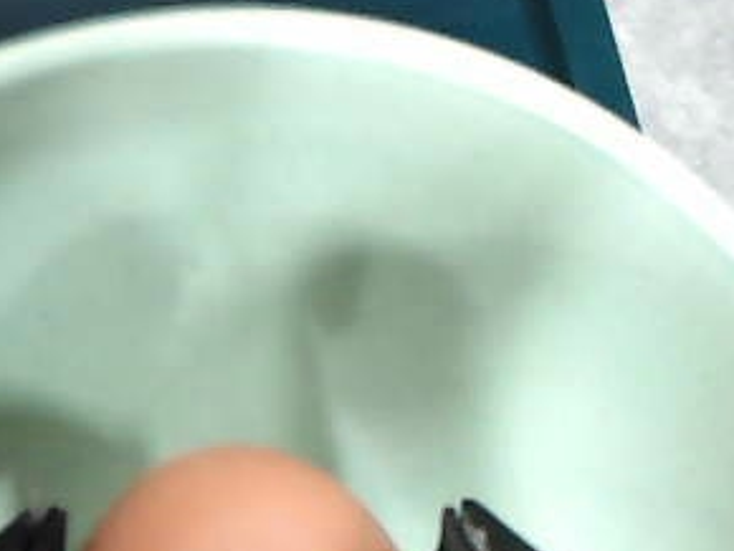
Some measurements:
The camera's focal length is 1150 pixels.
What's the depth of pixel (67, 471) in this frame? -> Around 5.7 in
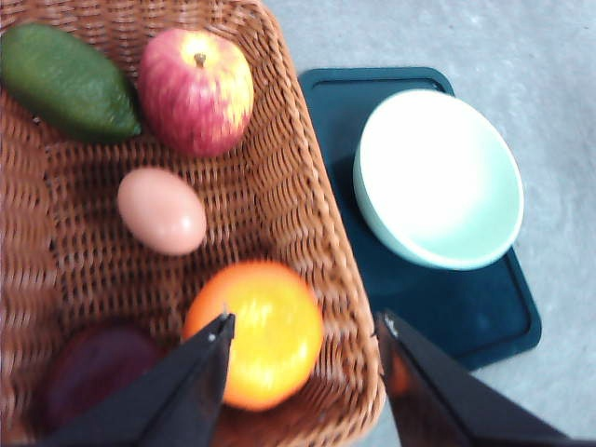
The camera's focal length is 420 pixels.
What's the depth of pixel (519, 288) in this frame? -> Around 14.7 in
